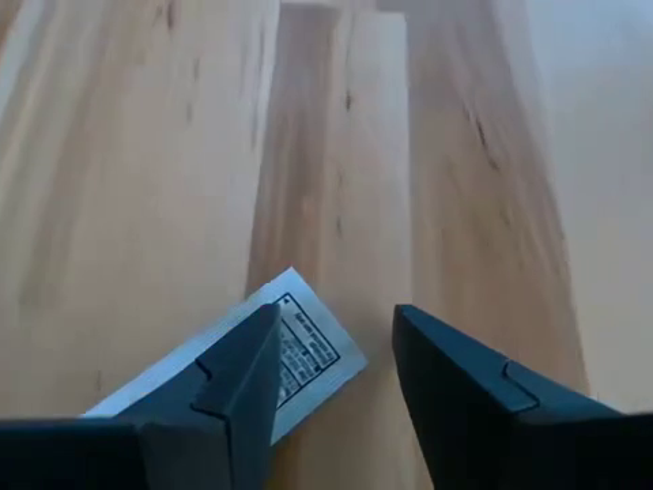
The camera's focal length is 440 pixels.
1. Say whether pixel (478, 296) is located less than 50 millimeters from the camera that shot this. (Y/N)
N
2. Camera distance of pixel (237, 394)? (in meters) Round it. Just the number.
0.06
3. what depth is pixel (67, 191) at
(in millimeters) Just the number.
104
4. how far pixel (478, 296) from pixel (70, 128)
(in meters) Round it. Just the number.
0.11
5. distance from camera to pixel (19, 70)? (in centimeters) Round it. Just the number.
11
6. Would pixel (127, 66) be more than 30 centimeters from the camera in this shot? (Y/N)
N
